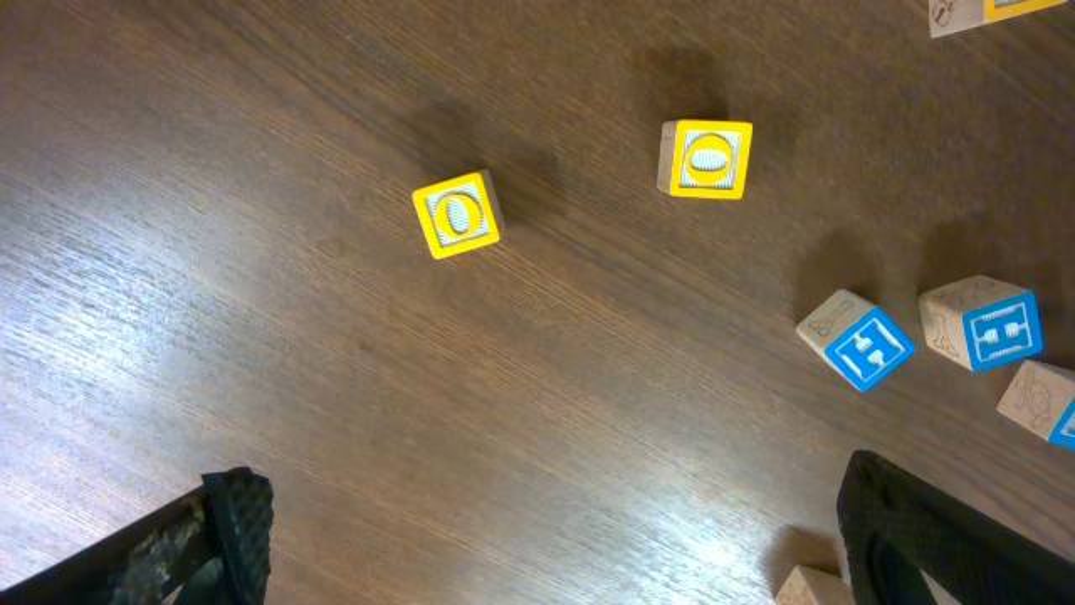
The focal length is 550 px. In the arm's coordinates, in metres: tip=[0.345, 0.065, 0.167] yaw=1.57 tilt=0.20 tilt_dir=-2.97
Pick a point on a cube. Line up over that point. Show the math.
Cube: pixel (852, 335)
Spot straight below the gripper: (549, 278)
Gap right in the picture ≈ 0.134 m
Gap up in the picture ≈ -0.017 m
Picture right, in the arm's axes = (cos(yaw), sin(yaw)) = (cos(1.57), sin(1.57)) = (0.001, 1.000)
Picture up, in the arm's axes = (-sin(yaw), cos(yaw)) = (-1.000, 0.001)
Move = gap right × picture right + gap up × picture up = 0.134 × (0.001, 1.000) + (-0.017) × (-1.000, 0.001) = (0.017, 0.134) m
New position = tip + move = (0.345, 0.065) + (0.017, 0.134) = (0.362, 0.199) m
Length of the move = √(0.017² + 0.134²) = 0.135 m
Lined up already (within 0.02 m)? 0.135 ≥ 0.02, so no
